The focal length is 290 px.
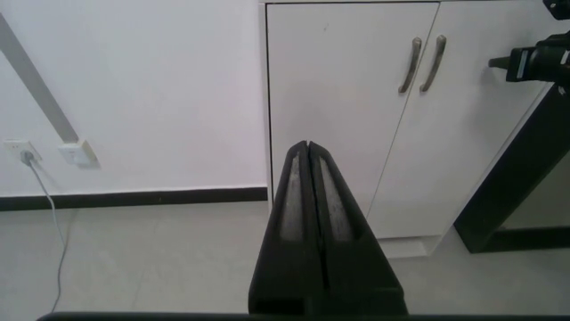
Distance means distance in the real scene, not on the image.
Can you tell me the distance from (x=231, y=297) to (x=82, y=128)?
0.571m

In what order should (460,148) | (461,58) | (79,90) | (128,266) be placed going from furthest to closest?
(128,266)
(79,90)
(460,148)
(461,58)

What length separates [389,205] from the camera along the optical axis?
64.3 cm

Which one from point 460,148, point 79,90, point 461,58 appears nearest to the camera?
point 461,58

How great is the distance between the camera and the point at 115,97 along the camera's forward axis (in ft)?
2.223

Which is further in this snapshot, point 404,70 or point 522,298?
point 522,298

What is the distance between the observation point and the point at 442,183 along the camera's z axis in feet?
1.969

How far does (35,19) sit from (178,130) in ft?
1.121

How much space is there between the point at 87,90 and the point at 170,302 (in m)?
0.550

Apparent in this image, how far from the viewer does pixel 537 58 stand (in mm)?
324

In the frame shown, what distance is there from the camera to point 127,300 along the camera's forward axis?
0.749 metres

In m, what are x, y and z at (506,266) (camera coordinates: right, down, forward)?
(0.632, 0.292, 0.825)

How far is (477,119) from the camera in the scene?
486 mm

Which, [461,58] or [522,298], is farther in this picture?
[522,298]

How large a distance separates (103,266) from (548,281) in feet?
4.043

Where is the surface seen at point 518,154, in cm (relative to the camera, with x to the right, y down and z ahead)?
(51.5, -1.9, 63.7)

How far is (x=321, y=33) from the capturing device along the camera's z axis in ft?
1.175

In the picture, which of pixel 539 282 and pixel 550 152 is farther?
pixel 539 282

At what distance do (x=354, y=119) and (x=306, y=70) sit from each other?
119 millimetres

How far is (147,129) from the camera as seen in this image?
74.7 centimetres

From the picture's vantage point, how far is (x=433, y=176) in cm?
58.2

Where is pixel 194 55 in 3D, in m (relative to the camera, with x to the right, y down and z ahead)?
(-0.191, -0.229, 0.621)

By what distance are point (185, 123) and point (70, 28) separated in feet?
0.955
